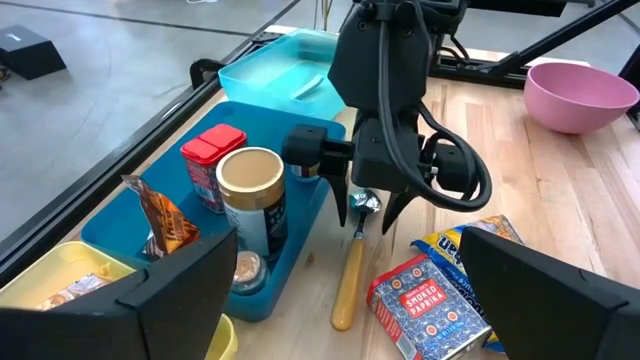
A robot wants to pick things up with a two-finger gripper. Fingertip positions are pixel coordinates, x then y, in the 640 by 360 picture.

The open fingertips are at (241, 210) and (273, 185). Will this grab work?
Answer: No

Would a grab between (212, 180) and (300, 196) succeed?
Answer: Yes

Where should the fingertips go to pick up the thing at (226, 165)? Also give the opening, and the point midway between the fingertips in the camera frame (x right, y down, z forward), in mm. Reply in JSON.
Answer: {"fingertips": [[203, 203], [303, 203]], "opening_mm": 87, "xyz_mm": [-61, 18, 284]}

